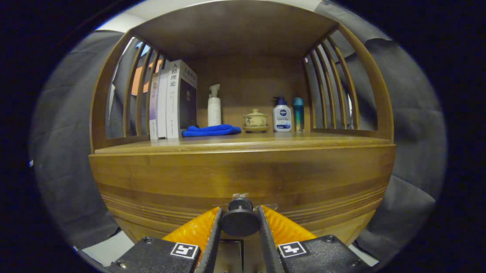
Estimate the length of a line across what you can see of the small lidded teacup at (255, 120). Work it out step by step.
Physical size ≈ 6.9 cm
Endpoints: (244, 120), (267, 120)
Size in pixels = 267 - 244 = 23 px
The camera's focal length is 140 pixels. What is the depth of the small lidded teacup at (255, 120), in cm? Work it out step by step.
Depth = focal length * physical size / size in pixels = 140 * 6.9 / 23 = 42.0 cm
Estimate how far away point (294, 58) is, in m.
0.421
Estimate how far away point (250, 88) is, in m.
0.463
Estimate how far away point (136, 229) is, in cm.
15.9
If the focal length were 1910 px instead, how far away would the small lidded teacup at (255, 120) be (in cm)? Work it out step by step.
Depth = focal length * physical size / size in pixels = 1910 * 6.9 / 23 = 573.0 cm
